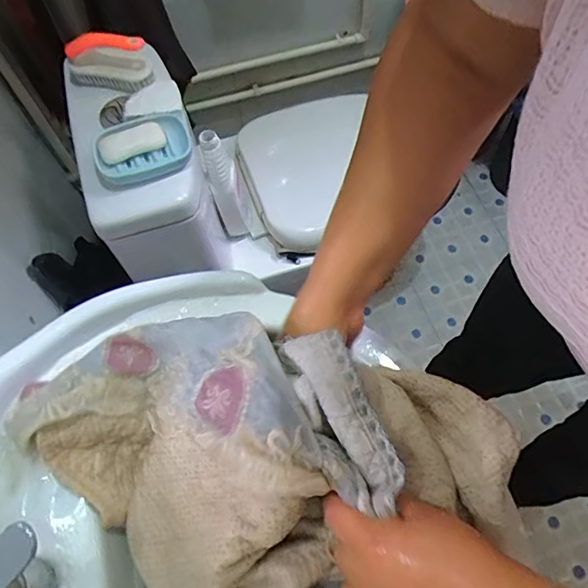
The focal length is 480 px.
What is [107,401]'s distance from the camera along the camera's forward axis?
0.408 m

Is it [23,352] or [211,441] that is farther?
[23,352]

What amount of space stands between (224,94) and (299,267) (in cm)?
69.8

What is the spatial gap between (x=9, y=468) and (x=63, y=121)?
72.6 cm

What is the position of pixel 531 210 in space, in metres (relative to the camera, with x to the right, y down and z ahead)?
(0.117, -0.041, 0.238)

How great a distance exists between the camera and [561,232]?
220mm

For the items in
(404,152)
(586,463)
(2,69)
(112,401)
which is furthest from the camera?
(586,463)

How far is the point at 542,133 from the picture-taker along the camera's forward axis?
0.736ft

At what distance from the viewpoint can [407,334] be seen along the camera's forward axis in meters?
1.284

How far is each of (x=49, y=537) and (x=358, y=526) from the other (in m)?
0.257

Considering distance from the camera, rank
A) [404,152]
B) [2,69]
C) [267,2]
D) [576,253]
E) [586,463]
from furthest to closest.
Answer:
[267,2] → [586,463] → [2,69] → [404,152] → [576,253]

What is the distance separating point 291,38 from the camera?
127.9cm

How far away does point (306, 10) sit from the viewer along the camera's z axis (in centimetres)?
120.8

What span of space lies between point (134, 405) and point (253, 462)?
17.1 cm

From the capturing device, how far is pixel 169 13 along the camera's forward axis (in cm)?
105.0

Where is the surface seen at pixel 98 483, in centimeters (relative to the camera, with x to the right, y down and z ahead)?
(-16.5, 15.9, 40.7)

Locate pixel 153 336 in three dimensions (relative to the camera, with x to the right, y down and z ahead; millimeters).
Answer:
(-122, 37, 421)

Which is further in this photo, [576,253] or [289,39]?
[289,39]

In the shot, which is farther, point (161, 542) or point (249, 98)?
point (249, 98)

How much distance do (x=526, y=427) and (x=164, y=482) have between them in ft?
3.504

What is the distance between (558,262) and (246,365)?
20.4cm

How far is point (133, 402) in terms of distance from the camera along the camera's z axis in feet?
1.405

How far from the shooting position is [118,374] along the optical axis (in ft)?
1.381
